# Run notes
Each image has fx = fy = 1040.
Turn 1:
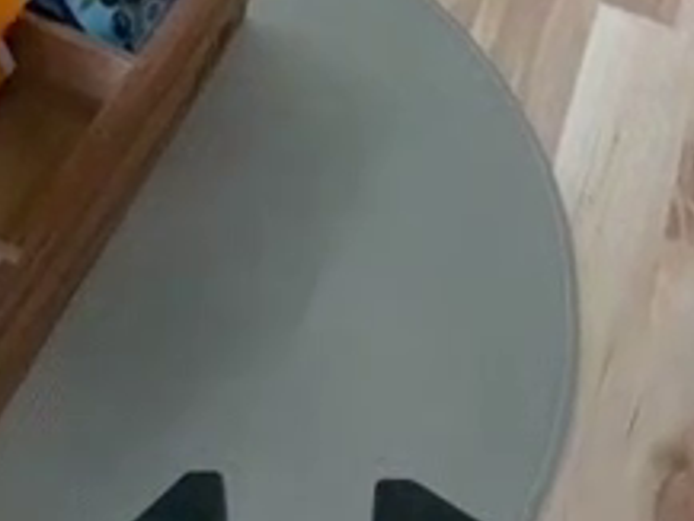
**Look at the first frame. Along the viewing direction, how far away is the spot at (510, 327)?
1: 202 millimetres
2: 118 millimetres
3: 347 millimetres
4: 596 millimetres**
3: 347 millimetres

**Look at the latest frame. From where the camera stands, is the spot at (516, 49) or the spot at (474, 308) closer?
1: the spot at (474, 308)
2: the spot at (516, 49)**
1: the spot at (474, 308)

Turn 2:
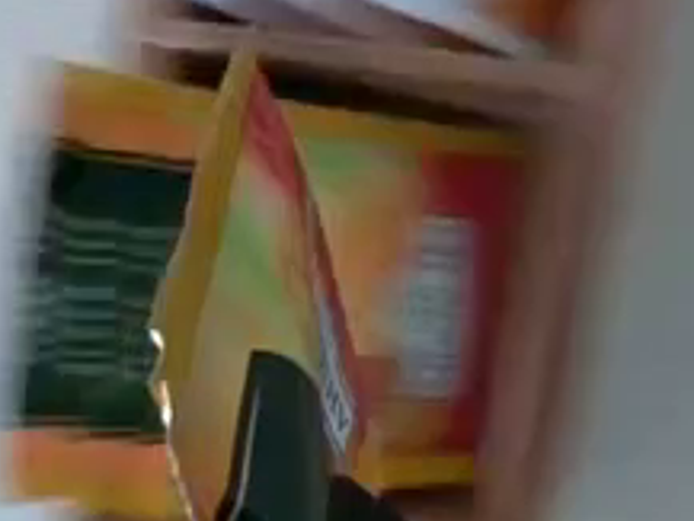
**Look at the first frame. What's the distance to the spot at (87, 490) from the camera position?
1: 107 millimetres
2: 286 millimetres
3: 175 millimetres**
2: 286 millimetres

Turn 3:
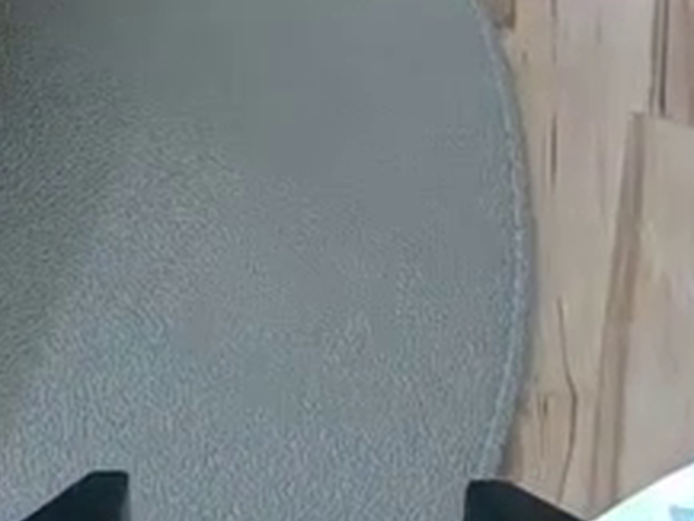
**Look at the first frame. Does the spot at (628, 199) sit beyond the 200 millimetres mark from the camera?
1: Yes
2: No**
1: Yes

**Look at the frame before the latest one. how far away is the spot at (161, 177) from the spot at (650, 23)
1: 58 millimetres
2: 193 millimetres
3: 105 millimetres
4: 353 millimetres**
3: 105 millimetres

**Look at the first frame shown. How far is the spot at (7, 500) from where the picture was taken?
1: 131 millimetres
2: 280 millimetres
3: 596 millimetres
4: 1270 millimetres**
2: 280 millimetres

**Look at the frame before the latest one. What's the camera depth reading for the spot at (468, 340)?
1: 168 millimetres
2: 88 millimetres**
1: 168 millimetres

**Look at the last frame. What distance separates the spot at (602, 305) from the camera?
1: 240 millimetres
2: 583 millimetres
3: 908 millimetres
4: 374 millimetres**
1: 240 millimetres

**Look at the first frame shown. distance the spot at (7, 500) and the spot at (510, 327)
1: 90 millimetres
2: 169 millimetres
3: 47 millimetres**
2: 169 millimetres

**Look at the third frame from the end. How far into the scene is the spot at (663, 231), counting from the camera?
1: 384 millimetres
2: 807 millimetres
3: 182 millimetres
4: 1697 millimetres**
1: 384 millimetres

